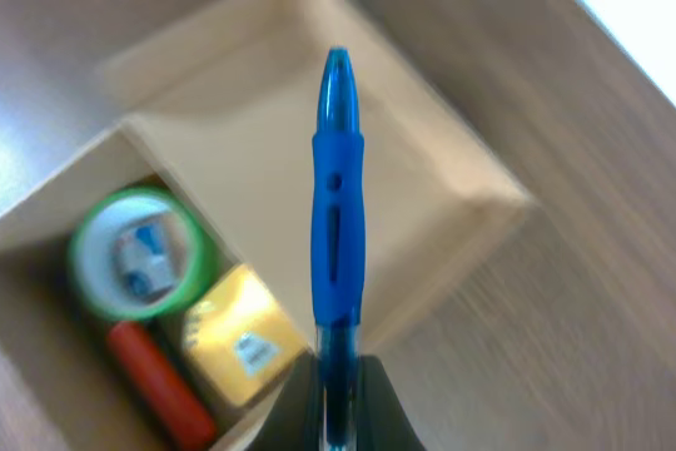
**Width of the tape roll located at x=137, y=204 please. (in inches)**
3.7

